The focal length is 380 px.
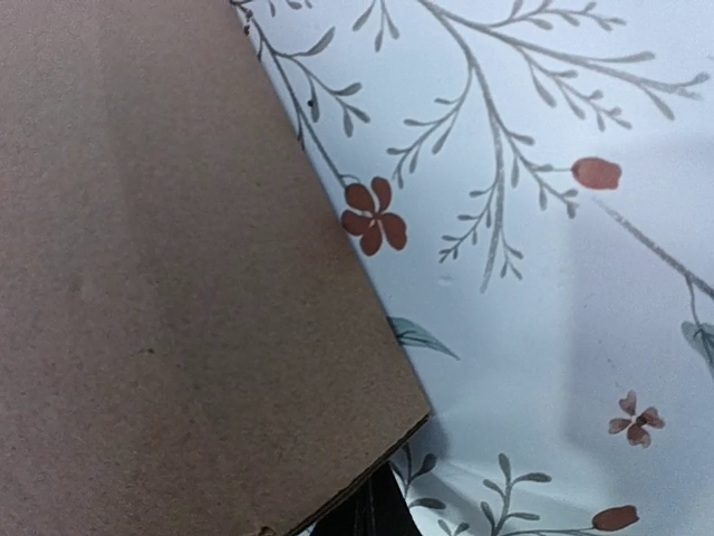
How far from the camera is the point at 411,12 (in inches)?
2.63

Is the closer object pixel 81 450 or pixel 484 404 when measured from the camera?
pixel 81 450

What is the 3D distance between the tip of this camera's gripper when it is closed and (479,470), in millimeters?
32

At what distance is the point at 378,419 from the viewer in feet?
0.23

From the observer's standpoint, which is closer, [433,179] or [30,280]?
[30,280]

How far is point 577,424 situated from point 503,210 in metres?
0.04

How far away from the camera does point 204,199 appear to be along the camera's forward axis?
0.07m

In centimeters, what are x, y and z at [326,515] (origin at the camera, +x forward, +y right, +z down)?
(6.2, -0.6, 4.7)

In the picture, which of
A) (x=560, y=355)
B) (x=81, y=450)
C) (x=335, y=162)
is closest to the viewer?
(x=81, y=450)

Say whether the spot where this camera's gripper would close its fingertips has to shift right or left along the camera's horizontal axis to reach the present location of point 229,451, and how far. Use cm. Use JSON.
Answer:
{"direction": "left", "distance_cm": 2.1}

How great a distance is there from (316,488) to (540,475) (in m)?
0.05

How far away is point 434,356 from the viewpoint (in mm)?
80

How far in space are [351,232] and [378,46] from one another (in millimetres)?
43

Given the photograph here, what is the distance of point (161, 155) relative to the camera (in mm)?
61

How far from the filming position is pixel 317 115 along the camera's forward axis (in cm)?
8.9

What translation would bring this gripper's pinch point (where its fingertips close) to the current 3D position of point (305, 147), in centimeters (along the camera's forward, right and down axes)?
(0.1, -1.5, -8.3)

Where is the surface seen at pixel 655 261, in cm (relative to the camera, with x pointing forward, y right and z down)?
(4.8, 4.7, -0.1)

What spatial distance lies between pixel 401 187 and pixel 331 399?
0.146 ft

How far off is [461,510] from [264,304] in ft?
0.24

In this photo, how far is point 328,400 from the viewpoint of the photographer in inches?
2.59

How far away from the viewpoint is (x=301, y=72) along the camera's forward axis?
0.09m

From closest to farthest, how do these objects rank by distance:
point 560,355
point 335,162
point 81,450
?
point 81,450
point 560,355
point 335,162

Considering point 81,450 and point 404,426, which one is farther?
point 404,426

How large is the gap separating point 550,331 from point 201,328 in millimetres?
60

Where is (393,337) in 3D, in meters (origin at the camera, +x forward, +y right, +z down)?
(0.083, 0.008, 0.016)

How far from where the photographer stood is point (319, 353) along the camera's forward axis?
6.9 centimetres
